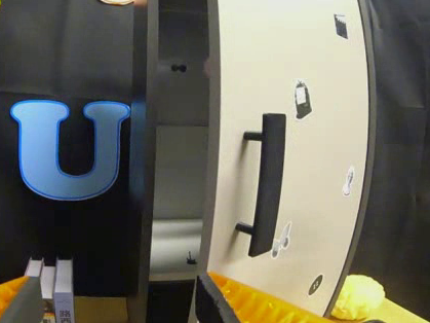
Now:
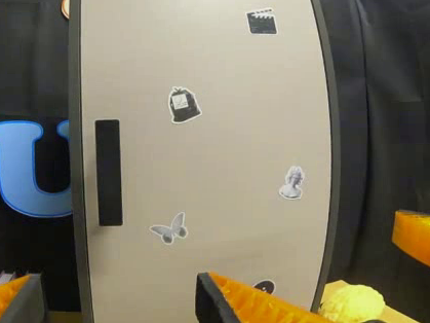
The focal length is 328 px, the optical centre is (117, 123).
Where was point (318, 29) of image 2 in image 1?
[365, 39]
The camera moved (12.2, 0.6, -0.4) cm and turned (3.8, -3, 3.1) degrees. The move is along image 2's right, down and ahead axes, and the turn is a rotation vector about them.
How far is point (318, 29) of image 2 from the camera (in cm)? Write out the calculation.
Same point in image 1: (365, 39)
Lens distortion: too large to triangulate
Depth by eye ≈ 40.4 cm
